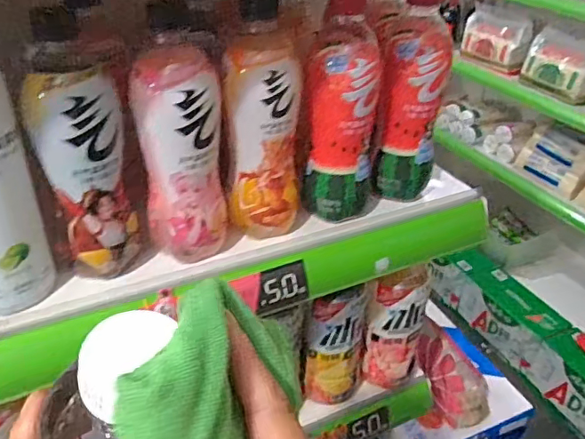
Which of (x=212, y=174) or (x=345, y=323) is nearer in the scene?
(x=212, y=174)

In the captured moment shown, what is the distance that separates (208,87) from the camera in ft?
1.250

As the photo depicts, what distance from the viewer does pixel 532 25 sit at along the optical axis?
6.016 feet

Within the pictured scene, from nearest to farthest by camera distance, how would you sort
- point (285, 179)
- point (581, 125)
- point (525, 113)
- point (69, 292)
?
point (69, 292)
point (285, 179)
point (581, 125)
point (525, 113)

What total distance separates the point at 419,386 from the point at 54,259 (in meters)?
0.535

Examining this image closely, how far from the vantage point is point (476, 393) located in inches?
34.02

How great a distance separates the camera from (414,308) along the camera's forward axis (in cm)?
65.4

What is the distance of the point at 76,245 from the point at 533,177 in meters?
1.885

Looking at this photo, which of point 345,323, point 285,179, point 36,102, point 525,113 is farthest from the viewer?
point 525,113

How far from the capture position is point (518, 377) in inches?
73.58

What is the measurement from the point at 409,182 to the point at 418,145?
0.041m

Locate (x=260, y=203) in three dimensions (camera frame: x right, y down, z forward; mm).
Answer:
(-29, -15, 459)

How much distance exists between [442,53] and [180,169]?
0.825 feet

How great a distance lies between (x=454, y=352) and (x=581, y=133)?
3.926 feet

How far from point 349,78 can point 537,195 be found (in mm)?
1757

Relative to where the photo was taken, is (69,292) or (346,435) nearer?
(69,292)

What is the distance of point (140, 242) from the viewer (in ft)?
1.456

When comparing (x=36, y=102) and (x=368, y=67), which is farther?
(x=368, y=67)

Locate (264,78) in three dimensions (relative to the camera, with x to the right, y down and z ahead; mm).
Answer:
(-22, -109, 398)

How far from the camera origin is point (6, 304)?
0.391m

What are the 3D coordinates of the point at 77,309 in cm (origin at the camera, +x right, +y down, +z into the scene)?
(-17.3, 7.2, 41.6)

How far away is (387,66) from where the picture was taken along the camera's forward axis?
478mm

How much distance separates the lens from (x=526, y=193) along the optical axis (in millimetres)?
2012
